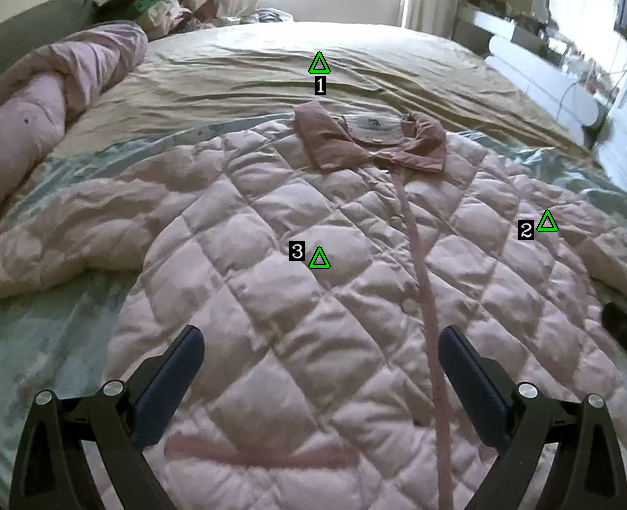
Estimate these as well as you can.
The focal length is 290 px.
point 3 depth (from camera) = 10.5 inches
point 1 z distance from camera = 25.7 inches
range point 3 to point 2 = 12.6 inches
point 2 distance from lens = 11.5 inches
